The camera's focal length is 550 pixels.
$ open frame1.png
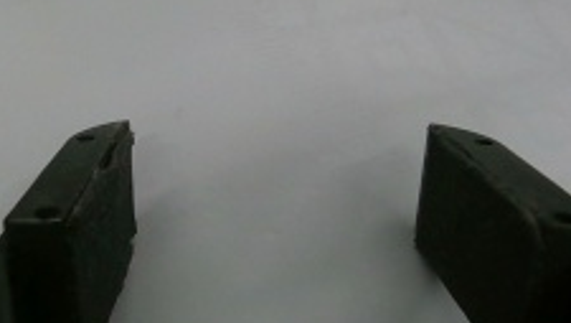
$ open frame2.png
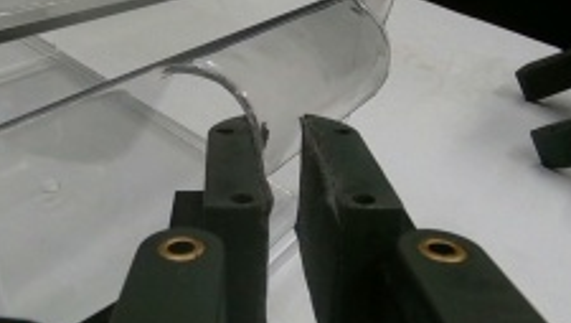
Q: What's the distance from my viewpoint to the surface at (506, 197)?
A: About 11.0 in.
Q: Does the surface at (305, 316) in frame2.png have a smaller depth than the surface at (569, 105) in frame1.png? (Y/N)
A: N.
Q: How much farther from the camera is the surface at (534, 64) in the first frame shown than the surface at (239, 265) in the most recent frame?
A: 2.3 in.
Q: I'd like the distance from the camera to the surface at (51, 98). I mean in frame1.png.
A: About 4.9 in.
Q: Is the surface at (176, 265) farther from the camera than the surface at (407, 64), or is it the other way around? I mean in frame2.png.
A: The surface at (407, 64).
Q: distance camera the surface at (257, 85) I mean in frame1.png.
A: About 5.1 in.
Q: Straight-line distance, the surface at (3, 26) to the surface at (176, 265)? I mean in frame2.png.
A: About 1.5 in.
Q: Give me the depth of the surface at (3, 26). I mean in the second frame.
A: About 2.7 in.
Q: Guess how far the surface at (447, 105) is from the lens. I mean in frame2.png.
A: About 13.8 in.
